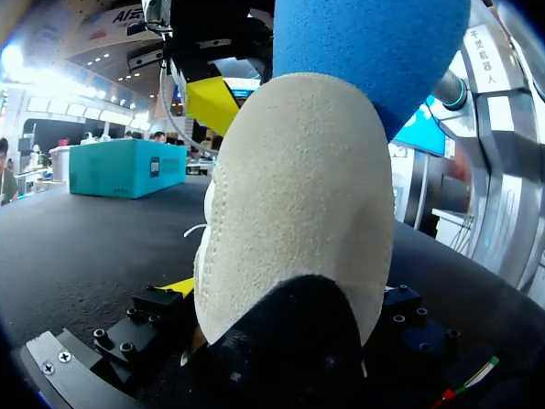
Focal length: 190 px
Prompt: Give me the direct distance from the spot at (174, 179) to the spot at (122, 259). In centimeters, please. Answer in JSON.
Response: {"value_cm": 51.1}

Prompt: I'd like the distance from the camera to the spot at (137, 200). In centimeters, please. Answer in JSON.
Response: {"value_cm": 36.3}

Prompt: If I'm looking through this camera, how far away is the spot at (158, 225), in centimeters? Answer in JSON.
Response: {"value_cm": 25.0}

